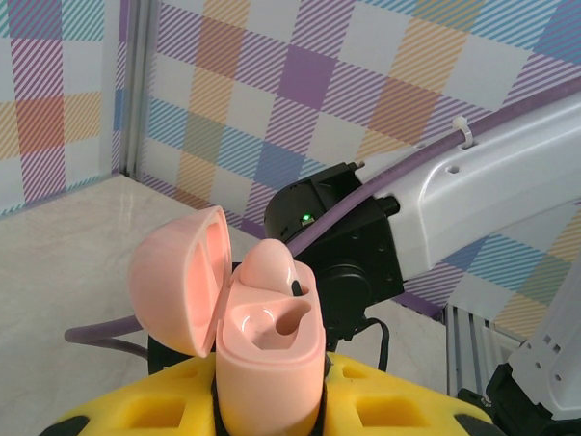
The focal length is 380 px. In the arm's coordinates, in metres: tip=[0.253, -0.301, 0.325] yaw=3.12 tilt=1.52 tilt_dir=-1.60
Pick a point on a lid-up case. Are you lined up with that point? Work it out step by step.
Lid-up case: at (268, 376)
Where the gripper would land if lowered straight down: (270, 376)
Error right in the image ≈ -0.006 m
Error up in the image ≈ -0.020 m
Image right, in the arm's axes = (cos(yaw), sin(yaw)) = (cos(3.12), sin(3.12)) = (-1.000, 0.022)
Image up, in the arm's axes = (-sin(yaw), cos(yaw)) = (-0.022, -1.000)
Move = error right * image right + error up * image up = -0.006 * (-1.000, 0.022) + (-0.020) * (-0.022, -1.000) = (0.006, 0.020) m
Target = tip + move = (0.253, -0.301) + (0.006, 0.020) = (0.259, -0.281) m
Length of the move = sqrt(0.006^2 + 0.020^2) = 0.021 m
Lined up (within 0.02 m)? 0.021 >= 0.02, so no
